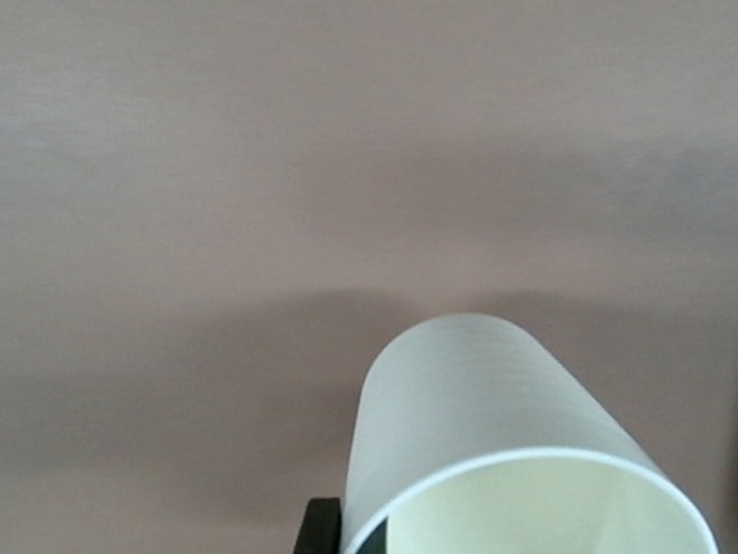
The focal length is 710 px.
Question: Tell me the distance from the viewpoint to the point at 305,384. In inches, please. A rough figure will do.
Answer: 10 inches

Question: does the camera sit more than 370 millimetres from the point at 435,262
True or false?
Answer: False

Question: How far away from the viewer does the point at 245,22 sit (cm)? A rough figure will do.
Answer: 23 centimetres

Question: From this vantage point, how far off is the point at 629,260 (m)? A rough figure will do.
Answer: 0.25 metres

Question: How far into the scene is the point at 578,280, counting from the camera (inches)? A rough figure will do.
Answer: 10 inches

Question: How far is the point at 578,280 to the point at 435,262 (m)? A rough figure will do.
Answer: 0.05 metres

